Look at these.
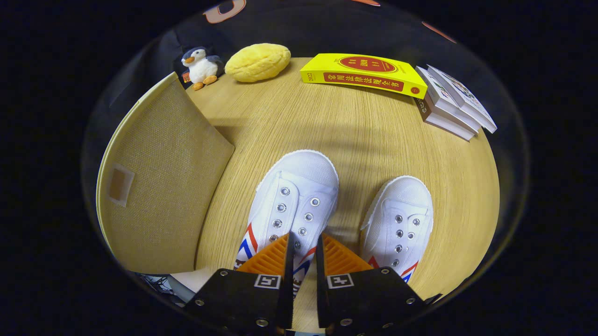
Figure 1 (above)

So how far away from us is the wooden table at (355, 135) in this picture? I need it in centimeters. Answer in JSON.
{"value_cm": 21.9}
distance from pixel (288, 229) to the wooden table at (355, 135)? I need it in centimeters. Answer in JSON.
{"value_cm": 18.0}
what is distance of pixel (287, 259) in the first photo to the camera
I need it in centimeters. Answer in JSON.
{"value_cm": 9.5}
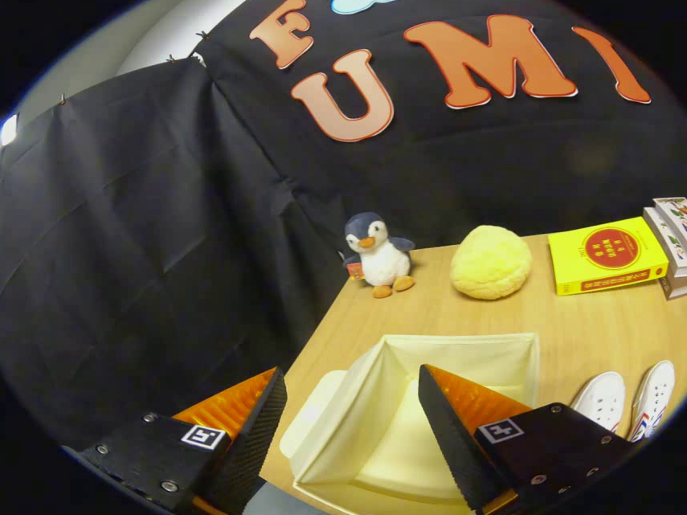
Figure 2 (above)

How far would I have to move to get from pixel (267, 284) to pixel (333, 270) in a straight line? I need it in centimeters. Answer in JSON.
{"value_cm": 29.0}
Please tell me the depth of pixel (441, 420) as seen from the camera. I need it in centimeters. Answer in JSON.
{"value_cm": 9.0}
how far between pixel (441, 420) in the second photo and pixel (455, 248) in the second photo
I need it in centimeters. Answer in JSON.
{"value_cm": 72.5}
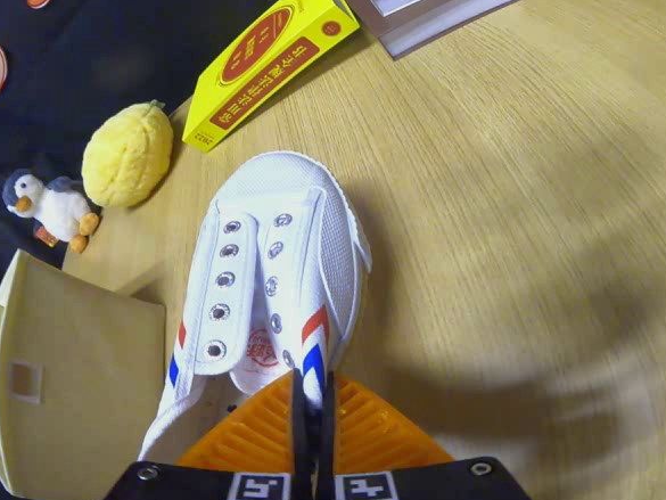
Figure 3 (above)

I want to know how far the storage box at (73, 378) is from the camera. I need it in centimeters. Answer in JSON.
{"value_cm": 23.6}
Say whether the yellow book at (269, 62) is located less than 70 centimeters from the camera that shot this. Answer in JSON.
{"value": true}
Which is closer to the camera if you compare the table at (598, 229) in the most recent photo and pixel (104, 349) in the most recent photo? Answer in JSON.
{"value": "table at (598, 229) in the most recent photo"}
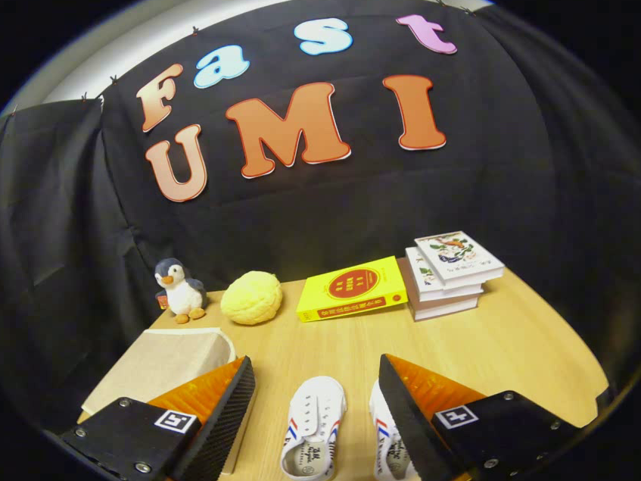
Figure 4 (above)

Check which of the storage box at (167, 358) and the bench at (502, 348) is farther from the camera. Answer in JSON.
{"value": "bench"}
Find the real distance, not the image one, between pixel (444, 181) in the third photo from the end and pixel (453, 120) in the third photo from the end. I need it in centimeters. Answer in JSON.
{"value_cm": 22.3}
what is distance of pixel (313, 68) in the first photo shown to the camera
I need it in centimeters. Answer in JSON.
{"value_cm": 25.5}
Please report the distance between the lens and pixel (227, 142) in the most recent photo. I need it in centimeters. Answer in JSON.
{"value_cm": 79.1}
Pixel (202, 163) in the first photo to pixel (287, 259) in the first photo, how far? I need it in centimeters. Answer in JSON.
{"value_cm": 16.2}
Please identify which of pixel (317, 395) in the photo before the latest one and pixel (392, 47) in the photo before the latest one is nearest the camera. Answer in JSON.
{"value": "pixel (317, 395) in the photo before the latest one"}
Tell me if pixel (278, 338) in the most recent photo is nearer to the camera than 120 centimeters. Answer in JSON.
{"value": true}
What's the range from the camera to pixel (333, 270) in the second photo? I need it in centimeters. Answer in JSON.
{"value_cm": 113.7}
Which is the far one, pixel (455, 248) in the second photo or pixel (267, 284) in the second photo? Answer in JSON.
{"value": "pixel (267, 284) in the second photo"}
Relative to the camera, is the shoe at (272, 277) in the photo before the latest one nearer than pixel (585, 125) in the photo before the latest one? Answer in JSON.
{"value": true}
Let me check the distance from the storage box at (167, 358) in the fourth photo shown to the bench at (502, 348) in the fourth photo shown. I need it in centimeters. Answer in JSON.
{"value_cm": 57.5}
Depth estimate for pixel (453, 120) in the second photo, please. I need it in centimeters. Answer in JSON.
{"value_cm": 57.7}
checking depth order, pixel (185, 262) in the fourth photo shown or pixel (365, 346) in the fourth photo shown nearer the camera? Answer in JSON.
{"value": "pixel (365, 346) in the fourth photo shown"}
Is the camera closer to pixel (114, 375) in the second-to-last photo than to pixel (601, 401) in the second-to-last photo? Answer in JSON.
{"value": false}
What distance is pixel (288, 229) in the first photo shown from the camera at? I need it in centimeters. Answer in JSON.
{"value_cm": 13.3}
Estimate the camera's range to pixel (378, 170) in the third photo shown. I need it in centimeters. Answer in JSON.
{"value_cm": 27.8}
